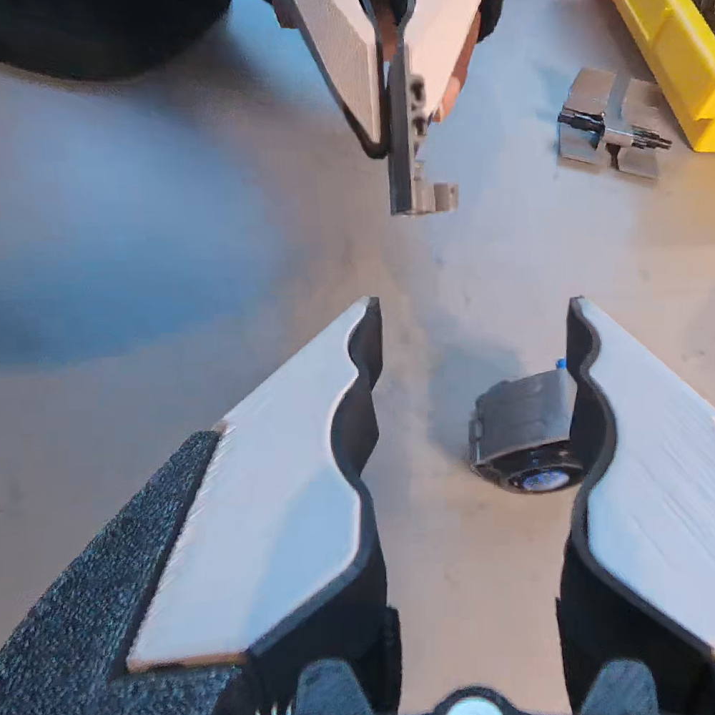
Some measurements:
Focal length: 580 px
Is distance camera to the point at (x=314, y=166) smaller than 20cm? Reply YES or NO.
NO.
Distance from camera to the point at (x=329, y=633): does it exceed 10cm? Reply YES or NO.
NO.
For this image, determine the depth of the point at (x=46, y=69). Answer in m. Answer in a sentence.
The point at (x=46, y=69) sits 0.293m from the camera.
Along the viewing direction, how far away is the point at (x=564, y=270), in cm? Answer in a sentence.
The z-distance from the camera to the point at (x=564, y=270) is 25.0cm.
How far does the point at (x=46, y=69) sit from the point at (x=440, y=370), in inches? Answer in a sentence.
distance from the point at (x=440, y=370) to the point at (x=46, y=69) is roughly 8.8in
